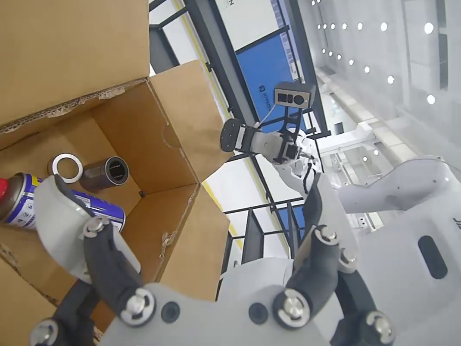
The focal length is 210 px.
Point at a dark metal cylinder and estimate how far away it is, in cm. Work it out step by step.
Position in the image: (108, 173)
Edge pixels: (80, 182), (127, 167)
Apparent span = √((127 − 80)² + (182 − 167)²) = 49 px
True span ≈ 8.1 cm
Distance from the camera = focal length × true span / apparent span = 210 × 8.1 / 49 = 34.7 cm
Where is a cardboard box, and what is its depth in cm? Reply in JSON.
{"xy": [50, 61], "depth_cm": 17.1}
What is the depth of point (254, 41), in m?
2.62
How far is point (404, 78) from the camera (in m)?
3.92
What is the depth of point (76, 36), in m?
0.19
